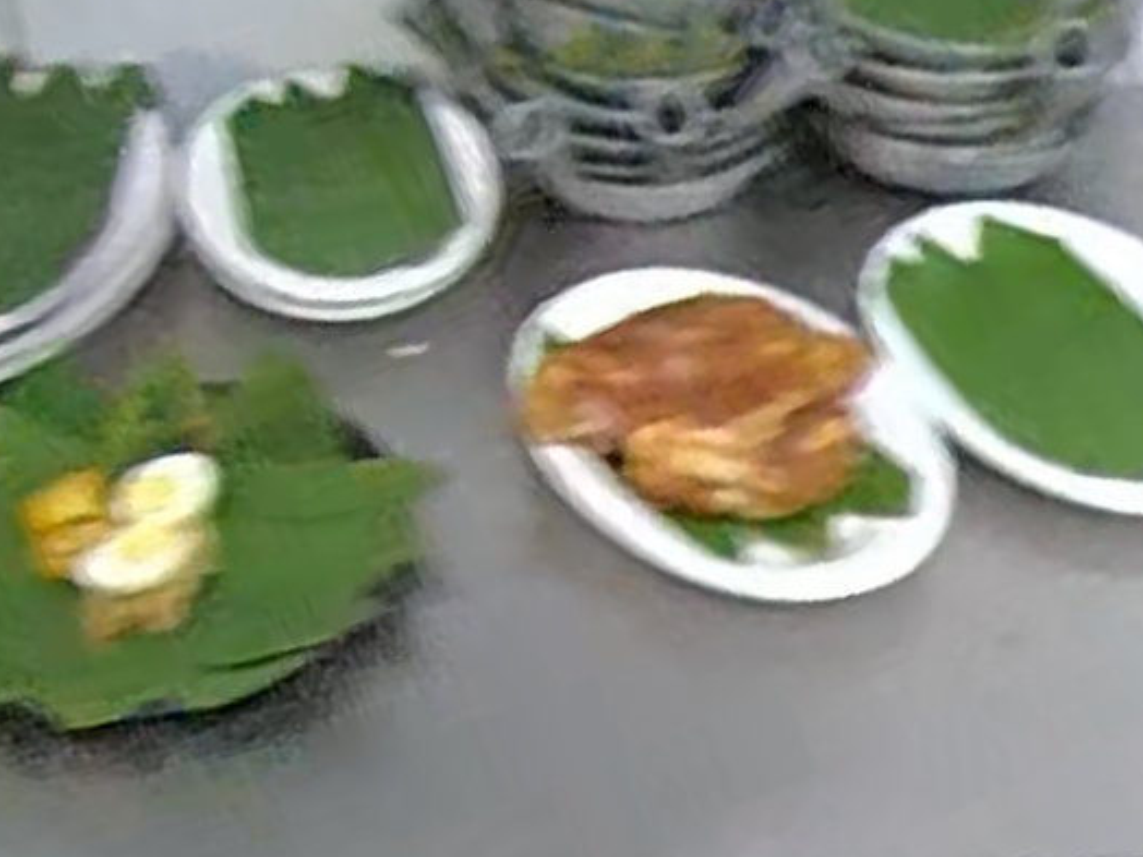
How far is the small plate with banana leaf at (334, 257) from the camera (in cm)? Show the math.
Opposite edges: (178, 195), (504, 195)
True span ≈ 21.9 cm
Apparent span = 504 - 178 = 326 px
Focal length ≈ 1660 px
Distance from the camera = focal length * true span / apparent span = 1660 * 21.9 / 326 = 111.5 cm
